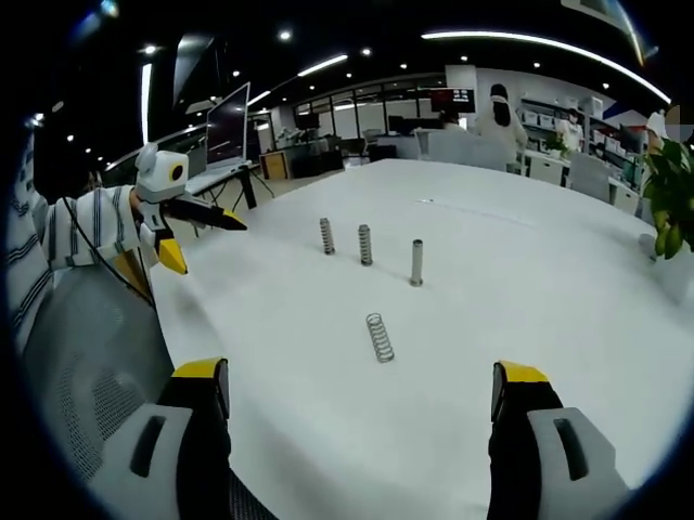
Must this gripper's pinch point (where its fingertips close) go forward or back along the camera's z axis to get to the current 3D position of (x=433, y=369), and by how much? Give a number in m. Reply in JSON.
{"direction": "forward", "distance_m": 0.052}

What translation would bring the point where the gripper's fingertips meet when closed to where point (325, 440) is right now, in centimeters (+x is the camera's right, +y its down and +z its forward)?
(-2.7, 7.0, 0.9)

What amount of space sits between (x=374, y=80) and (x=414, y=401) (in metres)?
6.272

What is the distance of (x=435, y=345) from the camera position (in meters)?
0.200

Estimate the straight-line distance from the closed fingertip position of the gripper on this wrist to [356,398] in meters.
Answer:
0.062

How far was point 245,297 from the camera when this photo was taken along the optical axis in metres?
0.291

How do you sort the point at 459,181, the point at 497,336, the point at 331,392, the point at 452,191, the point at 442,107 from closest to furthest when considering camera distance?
the point at 331,392
the point at 497,336
the point at 452,191
the point at 459,181
the point at 442,107

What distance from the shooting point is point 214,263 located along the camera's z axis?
15.16 inches

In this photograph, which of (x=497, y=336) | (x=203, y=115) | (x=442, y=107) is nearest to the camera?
(x=497, y=336)

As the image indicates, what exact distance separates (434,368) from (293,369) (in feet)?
0.420

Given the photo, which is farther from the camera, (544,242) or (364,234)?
(544,242)

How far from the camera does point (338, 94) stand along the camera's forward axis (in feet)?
15.734

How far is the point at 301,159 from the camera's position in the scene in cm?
470.1

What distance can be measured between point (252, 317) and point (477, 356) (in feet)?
0.827

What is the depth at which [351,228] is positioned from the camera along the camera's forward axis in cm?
43.5

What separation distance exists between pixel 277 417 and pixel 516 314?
0.262 meters

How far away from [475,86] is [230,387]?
5.311m

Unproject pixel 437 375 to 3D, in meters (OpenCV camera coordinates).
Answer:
(0.070, 0.095, 0.172)

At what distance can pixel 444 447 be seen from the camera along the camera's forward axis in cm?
11.7

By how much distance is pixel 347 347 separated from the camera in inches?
8.30

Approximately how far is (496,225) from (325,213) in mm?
374

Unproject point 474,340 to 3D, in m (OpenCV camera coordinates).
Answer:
(0.115, 0.074, 0.194)

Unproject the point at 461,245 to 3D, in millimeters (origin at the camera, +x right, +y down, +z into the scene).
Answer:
(169, -31, 343)

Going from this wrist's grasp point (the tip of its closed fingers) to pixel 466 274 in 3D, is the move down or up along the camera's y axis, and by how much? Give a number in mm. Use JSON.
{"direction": "up", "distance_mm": 48}

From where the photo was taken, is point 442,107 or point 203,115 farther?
point 203,115

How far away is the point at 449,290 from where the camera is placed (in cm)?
25.9

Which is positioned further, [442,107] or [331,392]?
[442,107]
